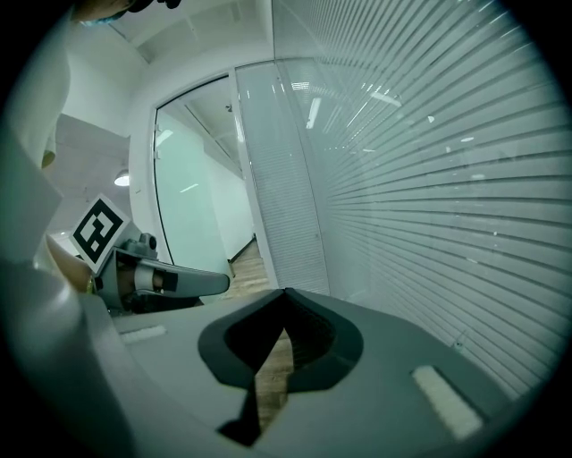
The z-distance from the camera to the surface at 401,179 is 21.6 centimeters.
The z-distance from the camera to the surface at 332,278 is 88.7 centimeters.
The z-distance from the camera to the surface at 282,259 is 100.9 centimeters.
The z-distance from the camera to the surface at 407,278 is 23.3 centimeters.
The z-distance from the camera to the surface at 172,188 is 116.0 centimeters.
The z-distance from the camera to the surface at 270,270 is 101.1 centimeters.
